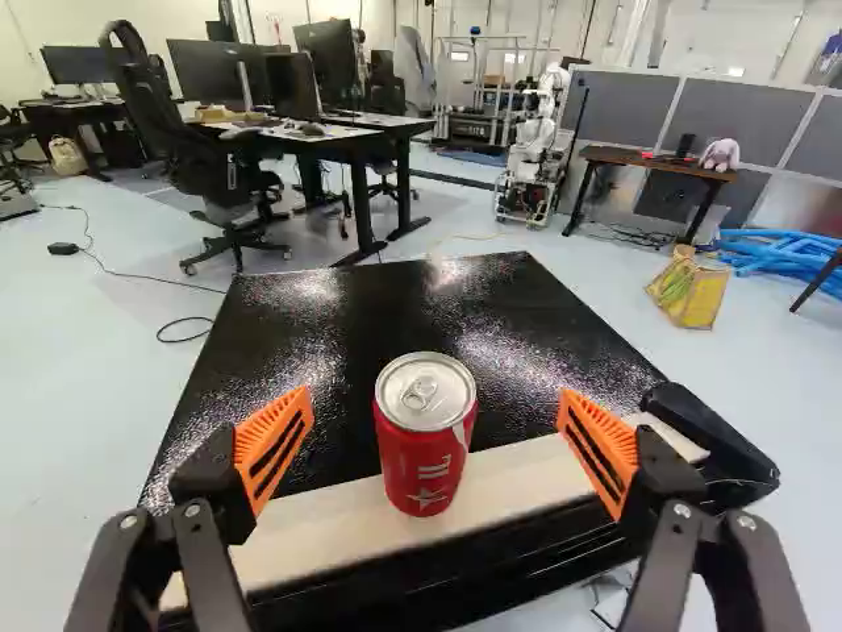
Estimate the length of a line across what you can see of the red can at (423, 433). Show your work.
True size ≈ 5.0 cm
Edges: (378, 433), (471, 433)
Size in pixels = 471 − 378 = 93 px
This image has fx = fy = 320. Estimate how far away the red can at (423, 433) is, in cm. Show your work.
Distance from the camera = focal length × true size / size in pixels = 320 × 5.0 / 93 = 17.2 cm
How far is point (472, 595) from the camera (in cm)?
19.8
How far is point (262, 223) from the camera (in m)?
2.48
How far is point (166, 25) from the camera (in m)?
3.85
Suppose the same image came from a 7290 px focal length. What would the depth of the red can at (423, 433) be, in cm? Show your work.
Distance from the camera = focal length × true size / size in pixels = 7290 × 5.0 / 93 = 391.9 cm
